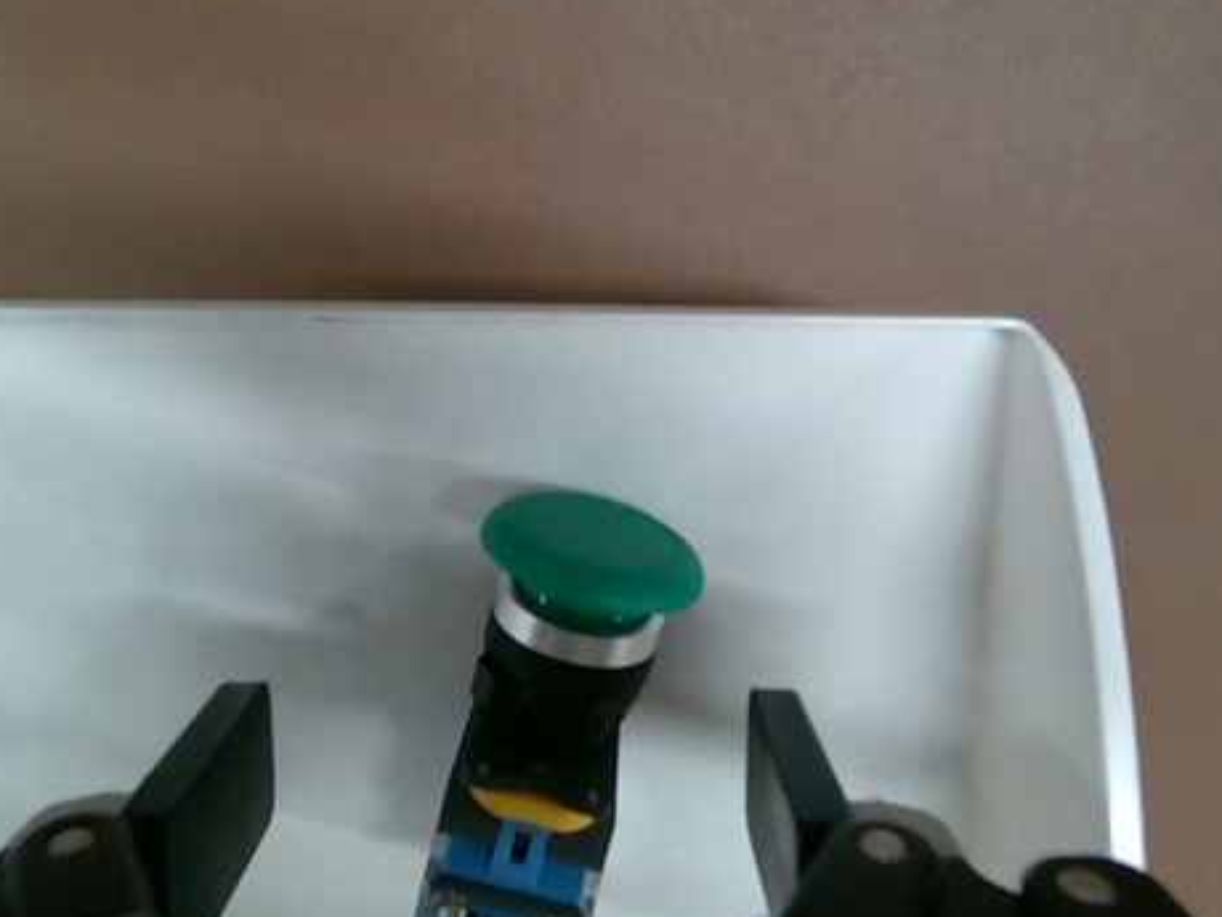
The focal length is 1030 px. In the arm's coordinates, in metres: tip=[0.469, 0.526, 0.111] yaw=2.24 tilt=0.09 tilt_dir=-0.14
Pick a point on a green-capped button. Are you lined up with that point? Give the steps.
Green-capped button: pixel (585, 647)
Going straight down, the gripper lands at: (524, 702)
Error right in the picture ≈ 0.010 m
Error up in the picture ≈ 0.010 m
Picture right, in the arm's axes = (cos(yaw), sin(yaw)) = (cos(2.24), sin(2.24)) = (-0.620, 0.784)
Picture up, in the arm's axes = (-sin(yaw), cos(yaw)) = (-0.784, -0.620)
Move = error right × picture right + error up × picture up = 0.010 × (-0.620, 0.784) + 0.010 × (-0.784, -0.620) = (-0.014, 0.002) m
Goal = tip + move = (0.469, 0.526) + (-0.014, 0.002) = (0.455, 0.528) m
Length of the move = √((-0.014)² + 0.002²) = 0.014 m
Lined up (within 0.02 m)? 0.014 < 0.02, so yes
